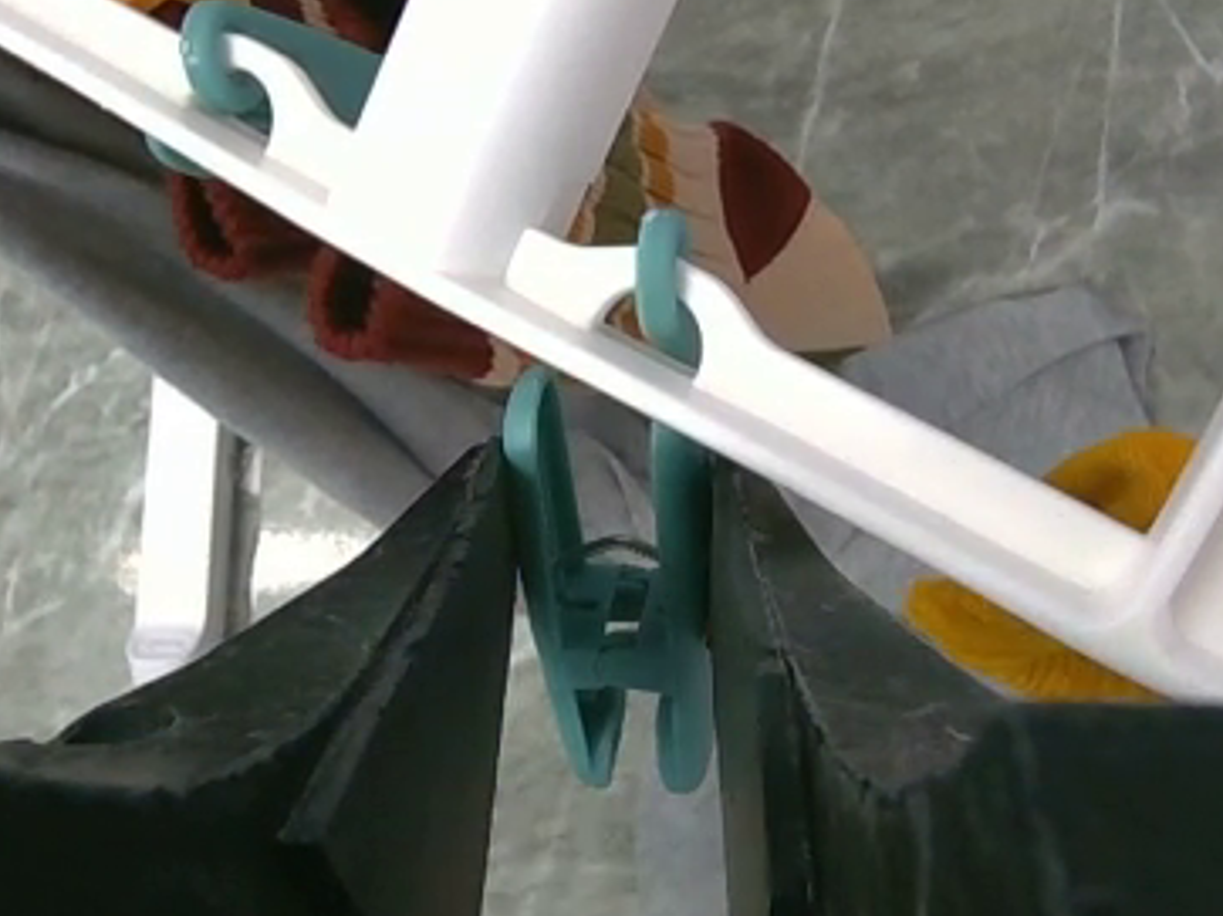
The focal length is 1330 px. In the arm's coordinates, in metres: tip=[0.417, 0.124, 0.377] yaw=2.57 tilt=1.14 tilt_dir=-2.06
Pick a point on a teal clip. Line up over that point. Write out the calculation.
Teal clip: at (619, 627)
Spot straight below the gripper: (609, 482)
Gap right in the image ≈ 0.002 m
Gap up in the image ≈ -0.016 m
Image right, in the arm's axes = (cos(yaw), sin(yaw)) = (cos(2.57), sin(2.57)) = (-0.841, 0.541)
Image up, in the arm's axes = (-sin(yaw), cos(yaw)) = (-0.541, -0.841)
Move = gap right * image right + gap up * image up = 0.002 * (-0.841, 0.541) + (-0.016) * (-0.541, -0.841) = (0.007, 0.015) m
Goal = tip + move = (0.417, 0.124) + (0.007, 0.015) = (0.424, 0.139) m
Distance to move = sqrt(0.007^2 + 0.015^2) = 0.017 m
Lined up to begin with (within 0.02 m)? 0.017 < 0.02, so yes
